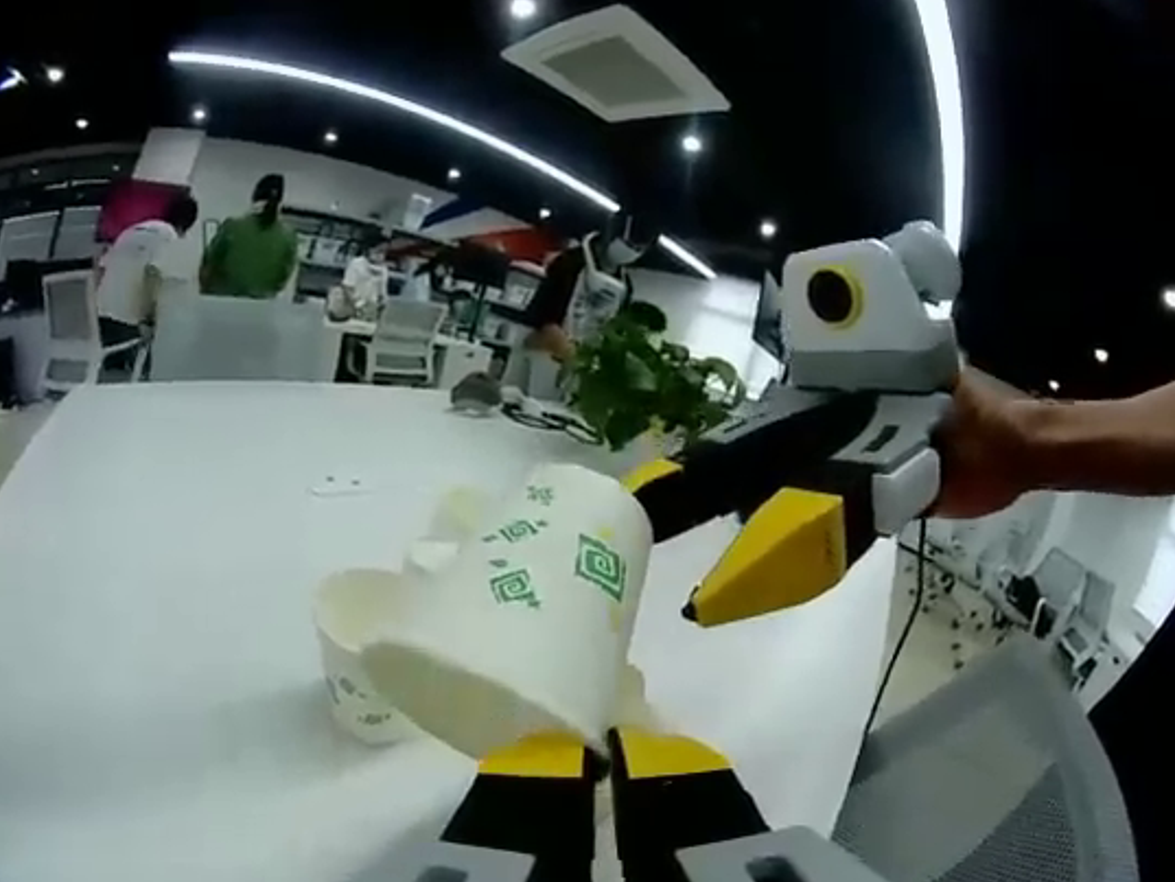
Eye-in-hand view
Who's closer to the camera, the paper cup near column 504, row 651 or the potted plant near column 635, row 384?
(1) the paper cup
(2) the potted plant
(1)
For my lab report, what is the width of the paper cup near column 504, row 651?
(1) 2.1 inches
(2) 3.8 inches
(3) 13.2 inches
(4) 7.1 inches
(1)
